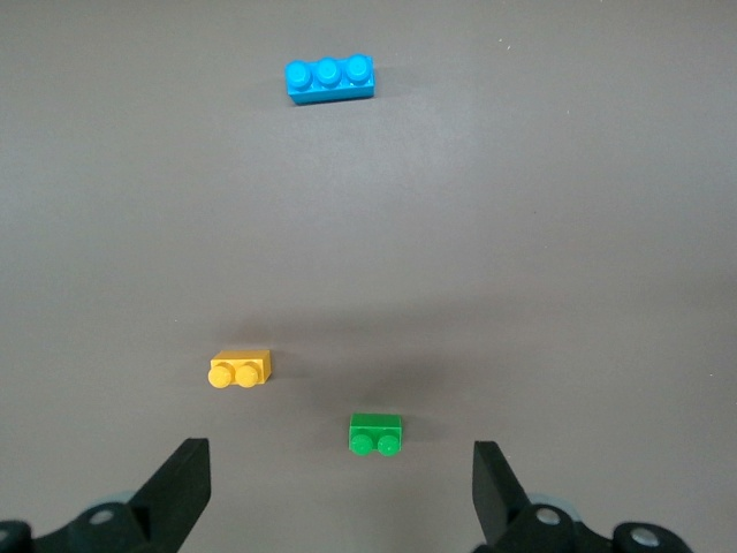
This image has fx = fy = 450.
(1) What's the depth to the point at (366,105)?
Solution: 519 millimetres
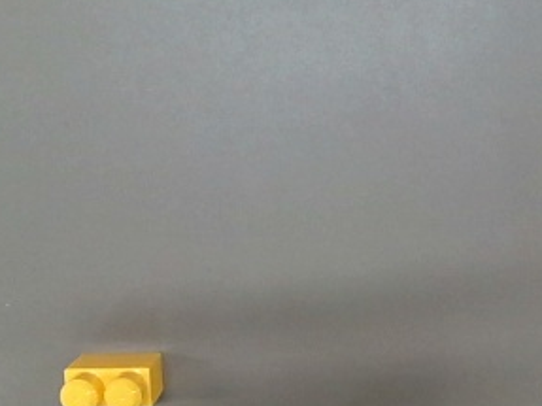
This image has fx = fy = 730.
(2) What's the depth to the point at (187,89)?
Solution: 545 millimetres
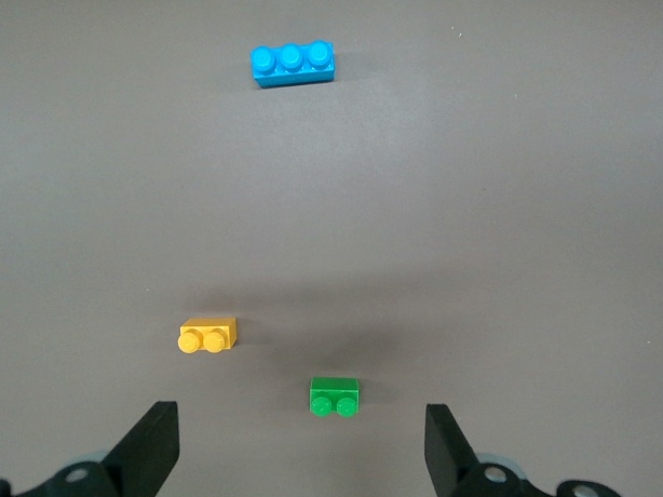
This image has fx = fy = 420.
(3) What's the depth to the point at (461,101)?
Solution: 524 millimetres
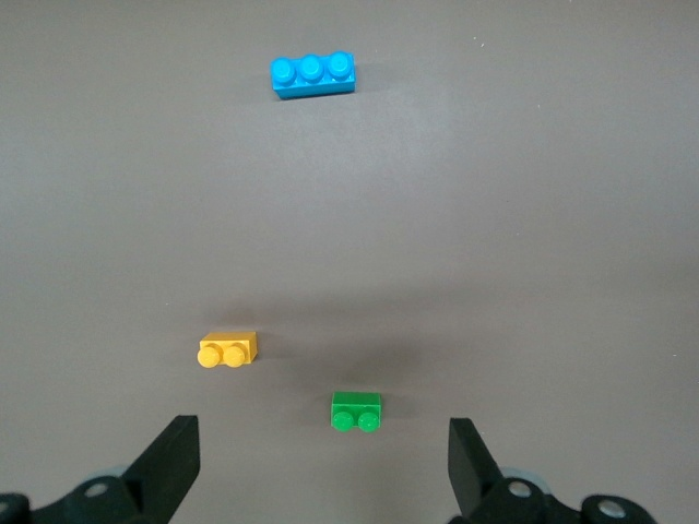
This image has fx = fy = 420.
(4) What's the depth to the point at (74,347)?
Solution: 565 millimetres
